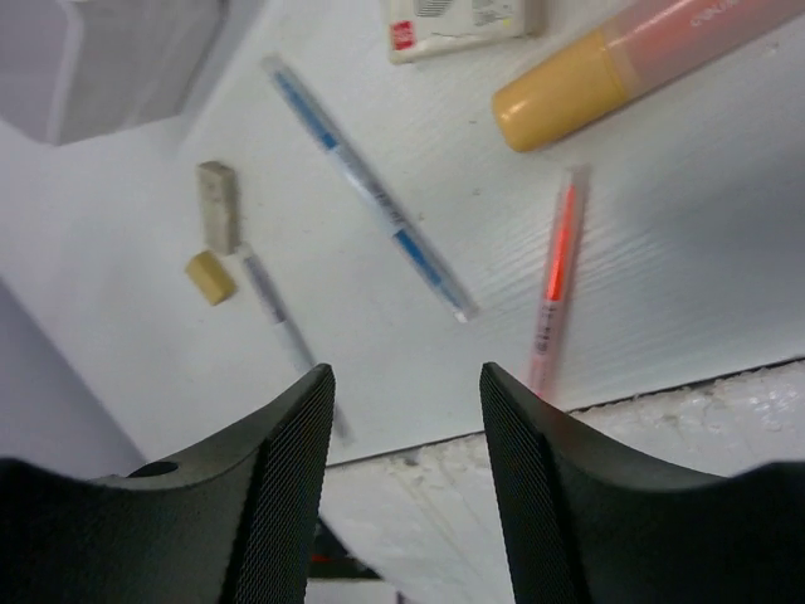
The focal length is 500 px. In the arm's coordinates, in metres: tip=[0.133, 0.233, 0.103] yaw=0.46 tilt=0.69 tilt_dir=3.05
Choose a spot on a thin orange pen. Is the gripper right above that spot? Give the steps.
Thin orange pen: at (569, 217)
Spot straight below the gripper: (535, 259)
Error right in the picture ≈ 0.012 m
Error up in the picture ≈ 0.022 m
Picture right, in the arm's axes = (cos(yaw), sin(yaw)) = (cos(0.46), sin(0.46)) = (0.896, 0.444)
Picture up, in the arm's axes = (-sin(yaw), cos(yaw)) = (-0.444, 0.896)
Move = error right × picture right + error up × picture up = 0.012 × (0.896, 0.444) + 0.022 × (-0.444, 0.896) = (0.001, 0.025) m
Goal = tip + move = (0.133, 0.233) + (0.001, 0.025) = (0.134, 0.258) m
Distance to move = √(0.001² + 0.025²) = 0.025 m
Lined up (within 0.02 m)? 0.025 ≥ 0.02, so no
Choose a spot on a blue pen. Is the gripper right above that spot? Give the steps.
Blue pen: at (292, 88)
Spot straight below the gripper: (535, 259)
Error right in the picture ≈ -0.137 m
Error up in the picture ≈ 0.060 m
Picture right, in the arm's axes = (cos(yaw), sin(yaw)) = (cos(0.46), sin(0.46)) = (0.896, 0.444)
Picture up, in the arm's axes = (-sin(yaw), cos(yaw)) = (-0.444, 0.896)
Move = error right × picture right + error up × picture up = -0.137 × (0.896, 0.444) + 0.060 × (-0.444, 0.896) = (-0.149, -0.007) m
Goal = tip + move = (0.133, 0.233) + (-0.149, -0.007) = (-0.016, 0.226) m
Distance to move = √((-0.149)² + (-0.007)²) = 0.149 m
Lined up (within 0.02 m)? 0.149 ≥ 0.02, so no
